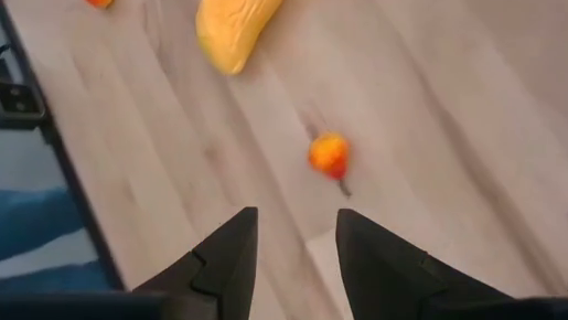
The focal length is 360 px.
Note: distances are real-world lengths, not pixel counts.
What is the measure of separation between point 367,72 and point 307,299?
18.5 cm

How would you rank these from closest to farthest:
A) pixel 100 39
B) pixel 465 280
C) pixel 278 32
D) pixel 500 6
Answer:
pixel 465 280
pixel 500 6
pixel 278 32
pixel 100 39

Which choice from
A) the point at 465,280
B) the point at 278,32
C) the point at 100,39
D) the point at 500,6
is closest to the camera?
the point at 465,280

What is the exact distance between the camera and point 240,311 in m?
0.077

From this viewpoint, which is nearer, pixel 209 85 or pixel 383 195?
pixel 383 195

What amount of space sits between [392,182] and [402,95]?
6.4cm

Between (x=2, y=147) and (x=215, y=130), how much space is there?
1.010 ft

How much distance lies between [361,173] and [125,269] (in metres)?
0.255

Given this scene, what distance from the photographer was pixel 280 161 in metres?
0.295

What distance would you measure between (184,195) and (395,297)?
0.928 ft

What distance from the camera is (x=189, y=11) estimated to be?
0.320 meters

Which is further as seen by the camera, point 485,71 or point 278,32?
point 278,32

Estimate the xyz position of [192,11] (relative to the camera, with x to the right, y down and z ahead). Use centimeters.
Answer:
(-8.2, -13.3, 31.8)

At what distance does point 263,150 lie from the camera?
0.986 feet

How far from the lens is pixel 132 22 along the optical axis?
0.341 metres

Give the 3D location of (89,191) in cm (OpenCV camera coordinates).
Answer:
(-20.4, 3.3, 36.9)

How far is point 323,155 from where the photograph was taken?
25.5 cm

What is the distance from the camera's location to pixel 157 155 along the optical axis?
0.337 m

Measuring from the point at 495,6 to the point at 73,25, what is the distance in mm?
387

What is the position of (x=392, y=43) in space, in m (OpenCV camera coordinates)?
(0.078, -0.085, 0.263)

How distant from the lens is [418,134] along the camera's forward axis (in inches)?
10.20

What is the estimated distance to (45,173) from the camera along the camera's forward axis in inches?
15.40

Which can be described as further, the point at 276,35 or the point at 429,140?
the point at 276,35
